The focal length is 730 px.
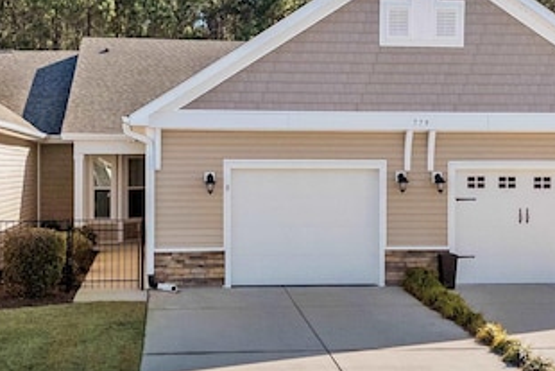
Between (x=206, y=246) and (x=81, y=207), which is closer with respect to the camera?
(x=206, y=246)

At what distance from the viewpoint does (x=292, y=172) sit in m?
12.9

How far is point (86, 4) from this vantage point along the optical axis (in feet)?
98.6

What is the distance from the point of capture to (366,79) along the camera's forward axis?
1279 centimetres

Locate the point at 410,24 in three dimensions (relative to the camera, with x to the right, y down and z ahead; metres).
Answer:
(2.34, -2.84, 12.81)

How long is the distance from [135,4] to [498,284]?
22.8 m

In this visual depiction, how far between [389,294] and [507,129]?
3.62 meters

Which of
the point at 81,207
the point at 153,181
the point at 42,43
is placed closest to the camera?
the point at 153,181

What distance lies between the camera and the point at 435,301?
1130 centimetres

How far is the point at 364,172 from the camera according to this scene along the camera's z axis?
1303 cm

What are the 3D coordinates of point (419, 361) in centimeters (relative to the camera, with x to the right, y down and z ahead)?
(164, 203, 853)

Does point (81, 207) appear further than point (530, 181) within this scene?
Yes

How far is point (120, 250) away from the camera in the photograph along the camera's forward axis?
17.3 m

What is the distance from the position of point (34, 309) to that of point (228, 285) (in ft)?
10.9

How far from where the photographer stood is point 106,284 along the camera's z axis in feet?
42.8

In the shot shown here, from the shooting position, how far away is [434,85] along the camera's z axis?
42.5 feet

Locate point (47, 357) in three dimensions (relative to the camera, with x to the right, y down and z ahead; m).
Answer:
(-2.65, 1.98, 8.31)

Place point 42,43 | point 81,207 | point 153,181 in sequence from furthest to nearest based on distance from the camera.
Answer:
point 42,43, point 81,207, point 153,181

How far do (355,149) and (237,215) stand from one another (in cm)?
240

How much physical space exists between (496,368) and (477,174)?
5.56 meters

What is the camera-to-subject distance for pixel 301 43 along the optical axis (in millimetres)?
12643

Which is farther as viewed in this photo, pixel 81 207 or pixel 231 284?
pixel 81 207

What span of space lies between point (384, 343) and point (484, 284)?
469 centimetres
